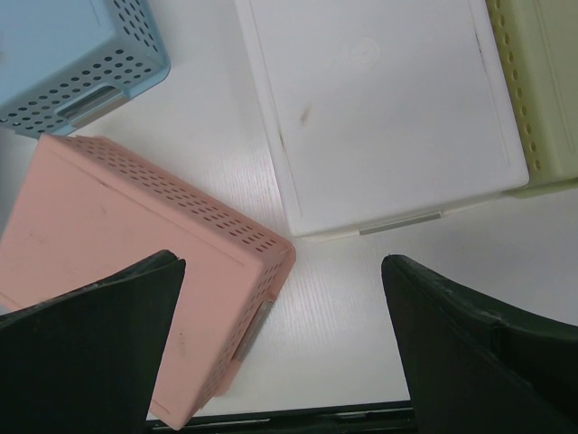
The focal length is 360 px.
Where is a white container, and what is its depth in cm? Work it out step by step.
Pixel: (384, 99)
Endpoints: (265, 125), (501, 70)
Apparent size = √((501 - 265)² + (125 - 70)²) = 242 px
Real size ≈ 18.8 cm
Depth = focal length × real size / apparent size = 360 × 18.8 / 242 = 28.0 cm
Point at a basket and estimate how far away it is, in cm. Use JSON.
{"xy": [77, 58], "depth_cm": 34.0}
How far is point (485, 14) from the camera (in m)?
0.267
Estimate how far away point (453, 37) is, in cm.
27.2
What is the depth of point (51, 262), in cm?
35.5
